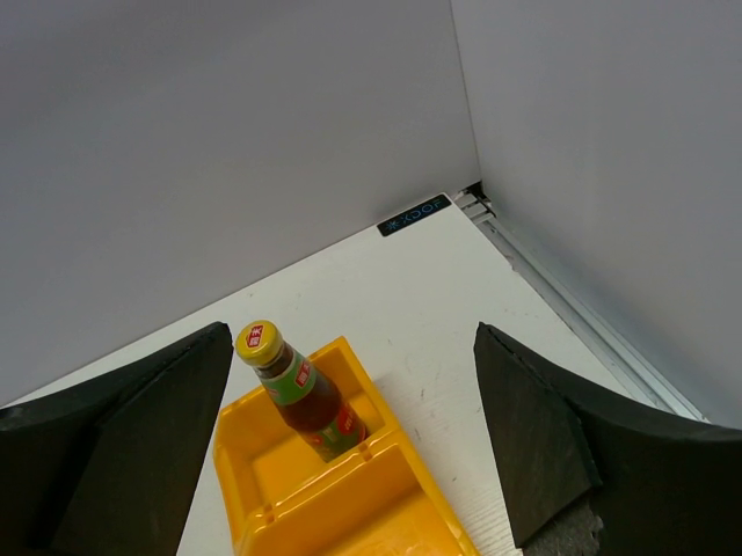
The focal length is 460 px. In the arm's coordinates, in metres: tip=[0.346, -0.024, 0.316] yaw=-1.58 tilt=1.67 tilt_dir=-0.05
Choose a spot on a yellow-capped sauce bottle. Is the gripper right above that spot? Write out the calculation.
Yellow-capped sauce bottle: at (313, 408)
Spot straight below the gripper: (471, 536)
Error right in the picture ≈ -0.107 m
Error up in the picture ≈ 0.094 m
Picture right, in the arm's axes = (cos(yaw), sin(yaw)) = (cos(-1.58), sin(-1.58)) = (-0.009, -1.000)
Picture up, in the arm's axes = (-sin(yaw), cos(yaw)) = (1.000, -0.009)
Move = error right × picture right + error up × picture up = -0.107 × (-0.009, -1.000) + 0.094 × (1.000, -0.009) = (0.095, 0.106) m
New position = tip + move = (0.346, -0.024) + (0.095, 0.106) = (0.441, 0.082) m
Distance to move = √(0.095² + 0.106²) = 0.142 m
Lined up (within 0.02 m)? 0.142 ≥ 0.02, so no
